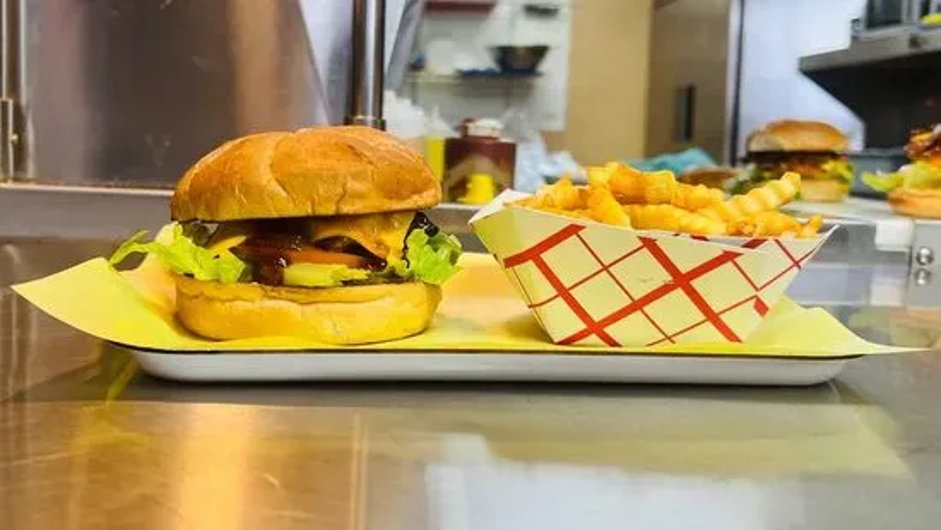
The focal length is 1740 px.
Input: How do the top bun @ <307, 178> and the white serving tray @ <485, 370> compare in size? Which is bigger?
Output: the white serving tray
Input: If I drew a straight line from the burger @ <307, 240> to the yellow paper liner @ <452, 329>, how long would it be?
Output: approx. 74 millimetres
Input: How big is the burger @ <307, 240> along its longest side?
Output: approx. 145 millimetres
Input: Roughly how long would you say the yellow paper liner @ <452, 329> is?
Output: approx. 382 millimetres
